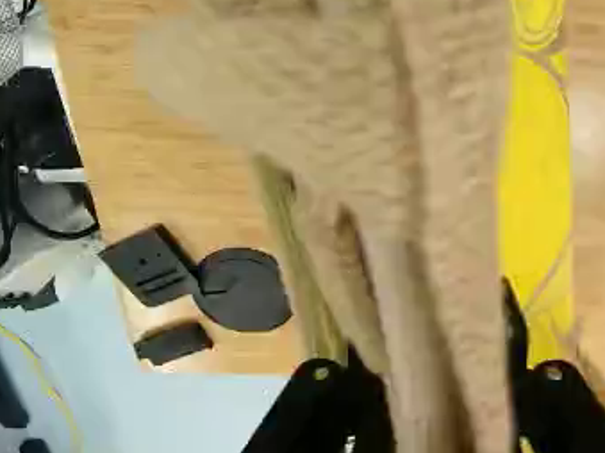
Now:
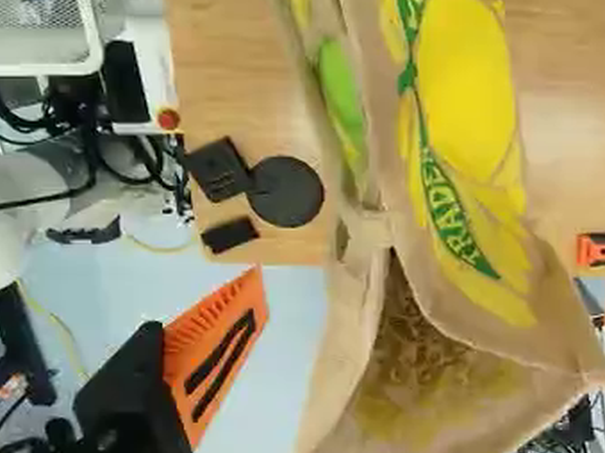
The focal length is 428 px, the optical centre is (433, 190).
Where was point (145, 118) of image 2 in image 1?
[76, 163]
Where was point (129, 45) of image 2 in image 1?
[46, 73]
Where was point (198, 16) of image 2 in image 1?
[106, 64]
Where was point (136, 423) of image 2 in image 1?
on the gripper
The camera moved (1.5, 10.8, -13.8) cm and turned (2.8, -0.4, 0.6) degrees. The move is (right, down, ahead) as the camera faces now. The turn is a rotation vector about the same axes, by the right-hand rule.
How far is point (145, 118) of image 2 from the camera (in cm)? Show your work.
In image 1: (76, 163)
Lens distortion: small
With the camera's turn undone = (76, 163) rotated by (-2.8, 0.4, -0.6) degrees = (81, 188)
Shift in y = 188 − 118 = 70 px
Pixels from centre = 188 − 190 = -2 px
Depth = (focal length × move down − pixels from centre × move ahead) ÷ shift = (428 × 10.8 − (-2) × (-13.8)) ÷ 70 = (4622.4 − 27.6) ÷ 70 = 4594.8 ÷ 70 = 65.6 cm
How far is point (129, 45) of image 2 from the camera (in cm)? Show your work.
In image 1: (46, 73)
Lens distortion: too large to triangulate
Depth by eye ≈ 62.2 cm
